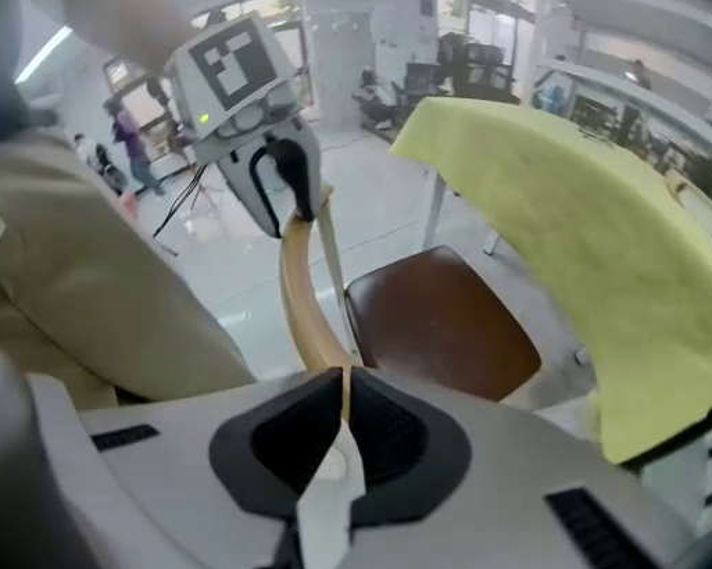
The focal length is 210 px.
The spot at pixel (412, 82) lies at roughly 2.83 m from the camera.
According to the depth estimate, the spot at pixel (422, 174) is 1.89 m from the camera.
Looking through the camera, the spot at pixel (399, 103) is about 2.41 m away.
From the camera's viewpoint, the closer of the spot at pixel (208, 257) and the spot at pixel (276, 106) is the spot at pixel (276, 106).
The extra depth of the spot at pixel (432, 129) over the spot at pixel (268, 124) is 0.32 m.
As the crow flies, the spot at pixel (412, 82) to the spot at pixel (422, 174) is 2.80 m.
